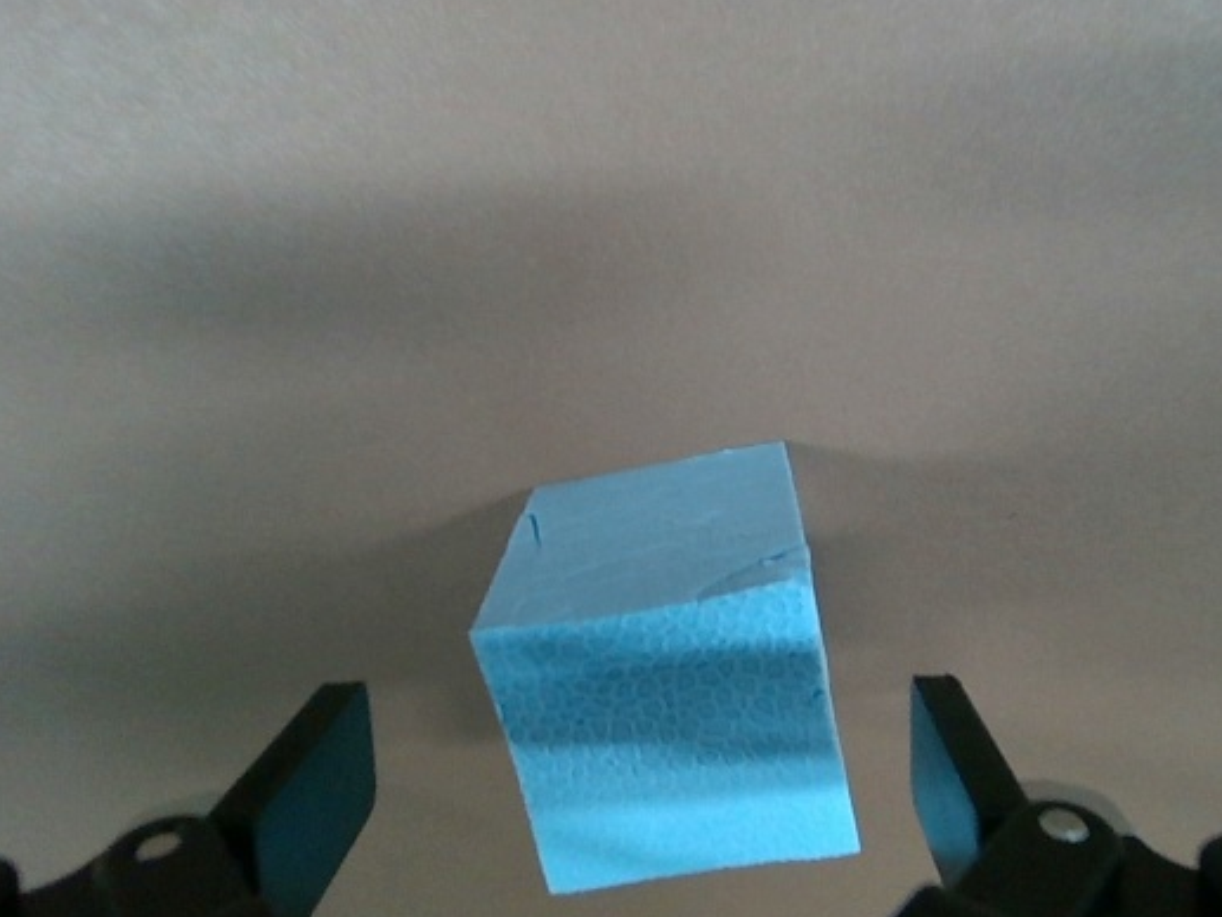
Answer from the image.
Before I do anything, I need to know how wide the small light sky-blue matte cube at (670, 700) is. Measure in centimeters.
About 5.7 centimeters.
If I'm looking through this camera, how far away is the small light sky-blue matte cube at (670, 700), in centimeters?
About 15.5 centimeters.
